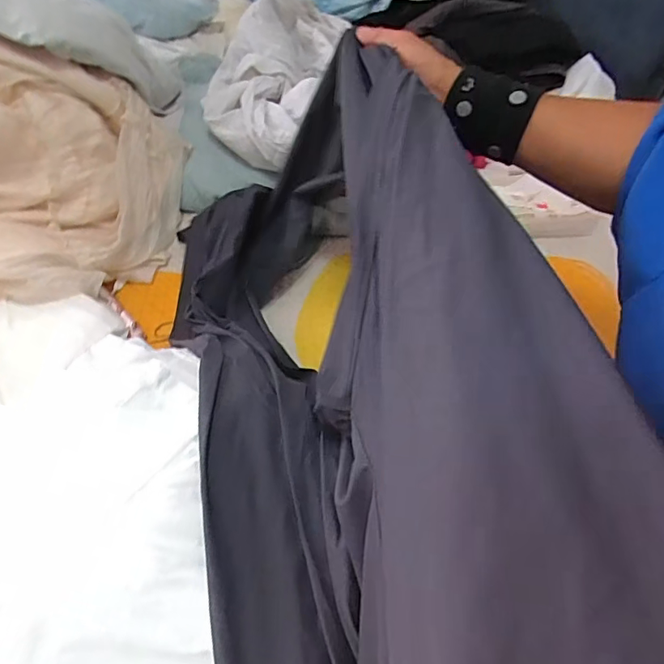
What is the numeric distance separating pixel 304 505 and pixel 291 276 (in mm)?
322

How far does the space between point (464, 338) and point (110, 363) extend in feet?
0.925

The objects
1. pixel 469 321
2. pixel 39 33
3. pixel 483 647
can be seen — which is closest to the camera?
pixel 483 647

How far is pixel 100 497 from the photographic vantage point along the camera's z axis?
30.7cm

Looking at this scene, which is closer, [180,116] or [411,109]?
[411,109]

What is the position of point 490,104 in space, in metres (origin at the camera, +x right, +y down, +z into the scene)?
(0.123, -0.178, 0.392)

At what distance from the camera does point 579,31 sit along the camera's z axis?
72.6 centimetres

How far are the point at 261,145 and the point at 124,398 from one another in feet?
1.222

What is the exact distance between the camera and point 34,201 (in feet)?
1.721

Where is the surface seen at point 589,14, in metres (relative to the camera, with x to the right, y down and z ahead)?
(0.367, -0.455, 0.721)

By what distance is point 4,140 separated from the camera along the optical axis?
19.13 inches

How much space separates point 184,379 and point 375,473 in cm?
17.1

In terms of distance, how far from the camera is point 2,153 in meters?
0.484

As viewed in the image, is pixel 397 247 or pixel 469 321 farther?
pixel 397 247

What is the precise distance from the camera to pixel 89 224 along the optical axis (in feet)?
1.850

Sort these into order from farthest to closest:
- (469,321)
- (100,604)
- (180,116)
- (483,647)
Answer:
(180,116)
(100,604)
(469,321)
(483,647)

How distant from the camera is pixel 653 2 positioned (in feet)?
2.212

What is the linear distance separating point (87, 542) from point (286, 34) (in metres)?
0.647

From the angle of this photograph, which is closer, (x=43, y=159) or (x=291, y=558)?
(x=291, y=558)

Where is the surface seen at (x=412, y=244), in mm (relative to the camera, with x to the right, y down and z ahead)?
(44, -48, 278)

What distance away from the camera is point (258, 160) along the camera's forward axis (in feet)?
2.016

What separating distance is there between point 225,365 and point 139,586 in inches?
6.20

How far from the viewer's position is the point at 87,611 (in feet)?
0.904
